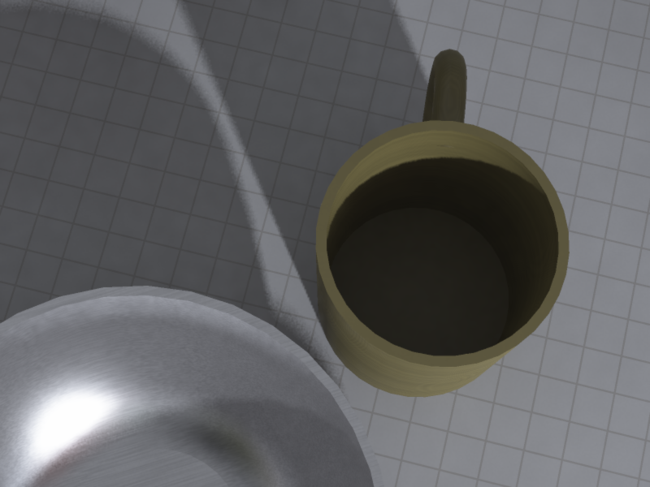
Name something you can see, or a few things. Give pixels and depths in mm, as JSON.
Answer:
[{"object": "mug", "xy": [437, 248], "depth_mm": 396}]

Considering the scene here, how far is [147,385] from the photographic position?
1.229 feet

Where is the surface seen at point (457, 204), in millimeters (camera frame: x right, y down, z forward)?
(46, -14, 384)

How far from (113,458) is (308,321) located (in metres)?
0.08

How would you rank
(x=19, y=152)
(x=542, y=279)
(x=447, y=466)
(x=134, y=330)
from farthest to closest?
(x=19, y=152) → (x=447, y=466) → (x=134, y=330) → (x=542, y=279)

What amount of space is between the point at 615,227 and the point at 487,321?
0.198 ft

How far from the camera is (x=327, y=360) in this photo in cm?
39.1

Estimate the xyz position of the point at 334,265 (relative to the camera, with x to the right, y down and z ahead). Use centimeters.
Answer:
(0.3, 0.8, 39.5)

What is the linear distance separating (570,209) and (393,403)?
0.10 m

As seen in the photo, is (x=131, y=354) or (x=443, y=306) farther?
(x=443, y=306)

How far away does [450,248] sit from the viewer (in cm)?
39.6

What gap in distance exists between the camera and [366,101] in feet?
1.36

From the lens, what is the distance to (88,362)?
0.36m

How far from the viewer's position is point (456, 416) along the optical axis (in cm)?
38.6

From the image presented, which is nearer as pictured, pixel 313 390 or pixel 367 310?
pixel 313 390

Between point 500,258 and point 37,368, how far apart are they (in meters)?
0.17

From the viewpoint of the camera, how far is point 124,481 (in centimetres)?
37.7

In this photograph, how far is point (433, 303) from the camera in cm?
39.1
